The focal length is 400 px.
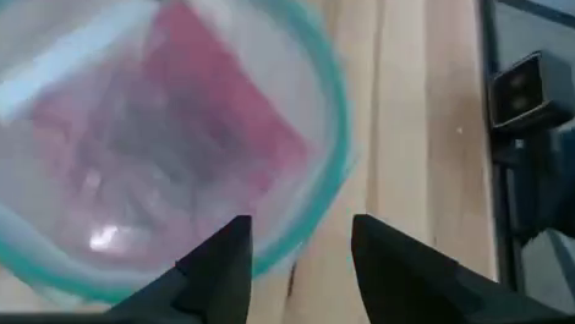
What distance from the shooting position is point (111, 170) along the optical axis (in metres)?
0.22

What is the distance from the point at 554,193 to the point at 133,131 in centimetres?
28.5

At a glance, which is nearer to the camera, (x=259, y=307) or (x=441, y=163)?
(x=259, y=307)

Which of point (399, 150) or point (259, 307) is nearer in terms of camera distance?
point (259, 307)

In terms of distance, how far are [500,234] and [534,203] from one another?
0.102 ft

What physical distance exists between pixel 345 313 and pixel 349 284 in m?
0.02

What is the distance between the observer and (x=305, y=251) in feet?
0.76

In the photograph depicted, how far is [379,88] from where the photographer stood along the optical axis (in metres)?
0.30

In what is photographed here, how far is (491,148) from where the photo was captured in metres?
0.30

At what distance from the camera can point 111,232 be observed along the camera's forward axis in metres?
0.20

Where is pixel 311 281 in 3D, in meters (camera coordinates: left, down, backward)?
(-0.013, 0.068, -0.224)

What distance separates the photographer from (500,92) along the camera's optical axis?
0.970 feet

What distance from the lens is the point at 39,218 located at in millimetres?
195

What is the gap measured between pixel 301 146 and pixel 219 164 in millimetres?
54

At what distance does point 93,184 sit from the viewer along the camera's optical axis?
0.21m

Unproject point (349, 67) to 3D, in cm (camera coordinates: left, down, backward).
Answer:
(-4.6, -7.0, -29.9)

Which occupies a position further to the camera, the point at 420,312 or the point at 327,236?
the point at 327,236

